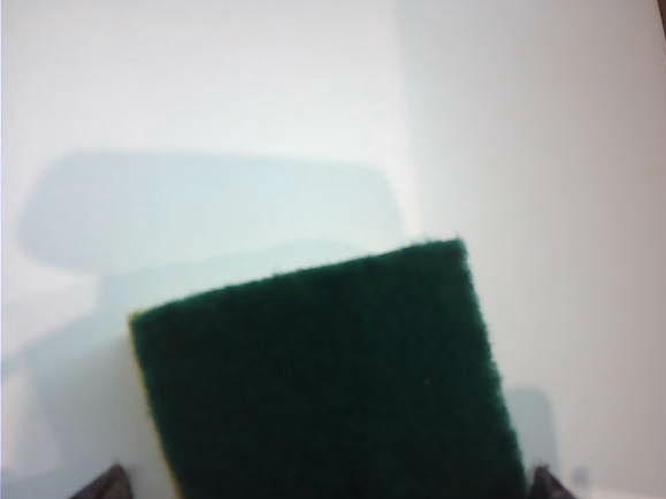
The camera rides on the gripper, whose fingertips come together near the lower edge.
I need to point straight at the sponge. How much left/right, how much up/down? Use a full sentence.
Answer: The gripper is lined up with the sponge once it moves 0mm left and 15mm up.
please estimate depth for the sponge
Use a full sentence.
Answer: The z-distance from the camera to the sponge is 94mm.
